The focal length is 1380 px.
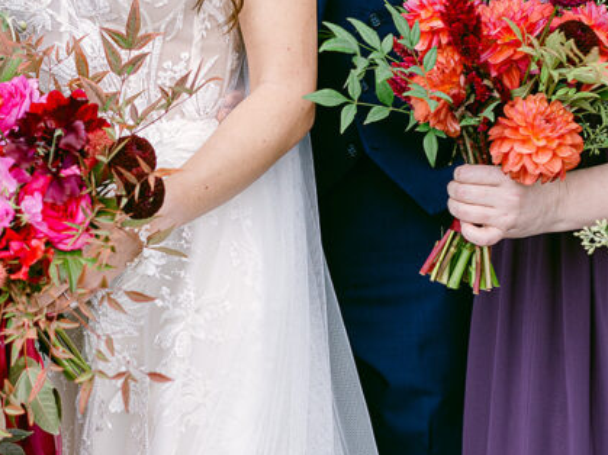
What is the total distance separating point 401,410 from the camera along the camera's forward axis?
2.93 metres

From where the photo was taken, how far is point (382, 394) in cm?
294

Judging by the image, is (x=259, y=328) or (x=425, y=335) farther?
(x=425, y=335)

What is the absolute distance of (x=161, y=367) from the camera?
2437 millimetres

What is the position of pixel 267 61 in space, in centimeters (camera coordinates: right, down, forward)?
(-6, -29, 243)

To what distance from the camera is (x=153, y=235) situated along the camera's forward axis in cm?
207

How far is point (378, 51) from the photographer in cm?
234

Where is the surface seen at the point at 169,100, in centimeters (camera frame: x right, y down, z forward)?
(-21, -19, 210)

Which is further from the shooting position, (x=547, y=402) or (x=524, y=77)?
(x=547, y=402)

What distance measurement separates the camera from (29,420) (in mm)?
2168

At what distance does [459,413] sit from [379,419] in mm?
168

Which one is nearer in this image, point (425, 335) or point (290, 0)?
point (290, 0)

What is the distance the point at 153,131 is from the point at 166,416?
20.1 inches

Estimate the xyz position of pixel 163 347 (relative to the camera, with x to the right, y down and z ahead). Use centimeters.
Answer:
(-25, 21, 245)

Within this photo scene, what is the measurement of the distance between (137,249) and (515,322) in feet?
2.79

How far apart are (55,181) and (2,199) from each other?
0.26 feet

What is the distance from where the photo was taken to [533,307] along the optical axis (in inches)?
106

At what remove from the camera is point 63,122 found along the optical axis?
6.25ft

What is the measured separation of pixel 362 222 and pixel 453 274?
36cm

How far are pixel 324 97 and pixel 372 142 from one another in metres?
0.42

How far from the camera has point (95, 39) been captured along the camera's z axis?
2.47 meters
